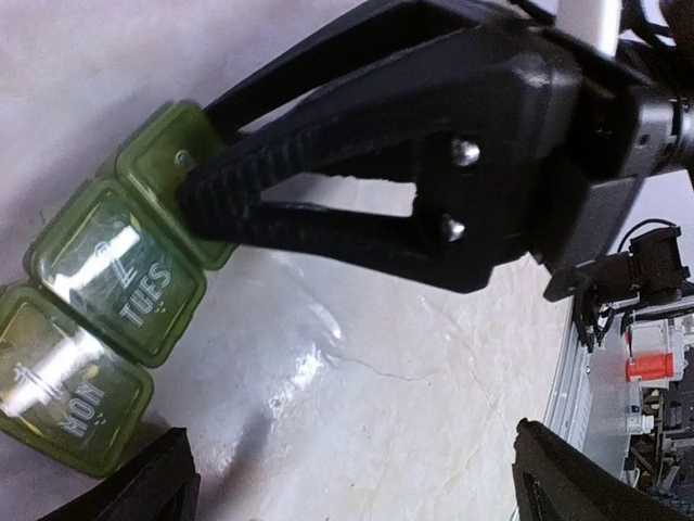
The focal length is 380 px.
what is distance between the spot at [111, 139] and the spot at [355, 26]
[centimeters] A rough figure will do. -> 8
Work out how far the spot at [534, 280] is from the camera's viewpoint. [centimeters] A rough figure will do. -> 30
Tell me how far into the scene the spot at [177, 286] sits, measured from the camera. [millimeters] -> 86
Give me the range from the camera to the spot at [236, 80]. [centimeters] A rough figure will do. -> 13
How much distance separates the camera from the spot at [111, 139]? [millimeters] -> 98
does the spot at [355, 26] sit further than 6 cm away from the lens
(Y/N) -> Y
